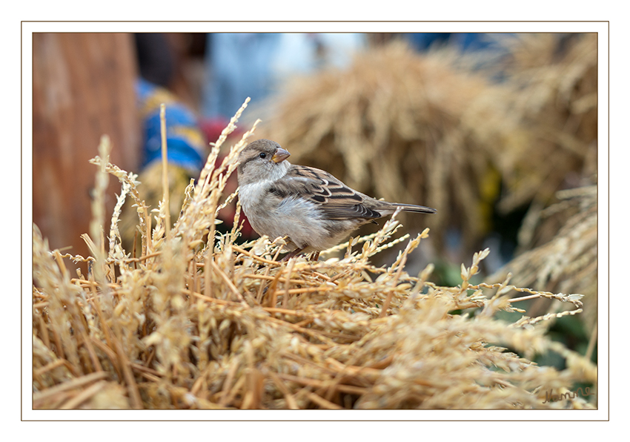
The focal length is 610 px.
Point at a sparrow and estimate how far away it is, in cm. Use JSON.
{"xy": [302, 201], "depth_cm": 41.4}
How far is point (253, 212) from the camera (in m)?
0.40
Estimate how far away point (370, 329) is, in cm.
28.1
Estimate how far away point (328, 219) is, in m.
0.41
